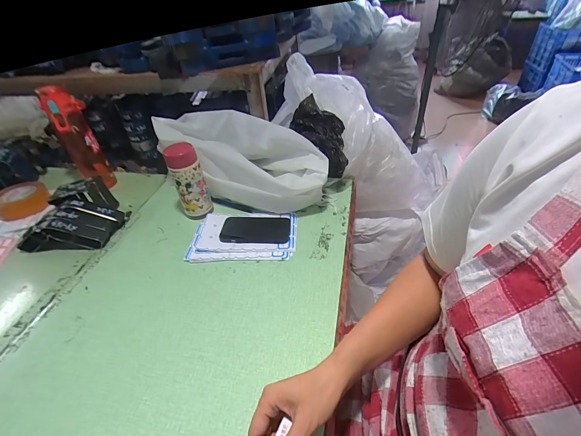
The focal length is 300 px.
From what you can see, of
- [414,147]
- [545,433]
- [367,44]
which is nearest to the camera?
[545,433]

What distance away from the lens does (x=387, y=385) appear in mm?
402

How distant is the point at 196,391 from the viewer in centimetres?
41.5

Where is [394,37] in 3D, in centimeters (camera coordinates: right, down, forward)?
(62.2, -108.6, 179.5)

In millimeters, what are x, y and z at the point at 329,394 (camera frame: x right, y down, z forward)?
(42, 188, 318)

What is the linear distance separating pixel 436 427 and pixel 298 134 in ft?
1.845

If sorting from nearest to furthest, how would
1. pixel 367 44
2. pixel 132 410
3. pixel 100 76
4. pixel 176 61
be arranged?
1. pixel 132 410
2. pixel 176 61
3. pixel 100 76
4. pixel 367 44

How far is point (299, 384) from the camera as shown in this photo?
0.329m

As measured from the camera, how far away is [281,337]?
0.463 metres

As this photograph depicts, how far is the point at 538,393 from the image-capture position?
179 millimetres

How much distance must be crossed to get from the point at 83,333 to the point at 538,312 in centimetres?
60.1

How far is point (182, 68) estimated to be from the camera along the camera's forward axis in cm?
64.3

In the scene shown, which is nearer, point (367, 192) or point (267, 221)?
point (267, 221)

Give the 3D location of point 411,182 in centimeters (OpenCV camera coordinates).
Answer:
(32.5, -9.4, 80.0)

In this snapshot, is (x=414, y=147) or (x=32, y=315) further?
(x=414, y=147)

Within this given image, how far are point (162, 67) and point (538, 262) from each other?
749mm

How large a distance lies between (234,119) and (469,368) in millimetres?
657

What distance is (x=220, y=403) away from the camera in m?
0.401

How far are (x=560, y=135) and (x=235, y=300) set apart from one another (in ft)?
1.535

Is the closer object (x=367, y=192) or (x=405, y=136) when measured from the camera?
(x=367, y=192)

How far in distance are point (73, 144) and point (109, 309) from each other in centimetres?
46.1

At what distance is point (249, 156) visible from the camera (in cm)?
76.7

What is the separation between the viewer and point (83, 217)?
651 millimetres
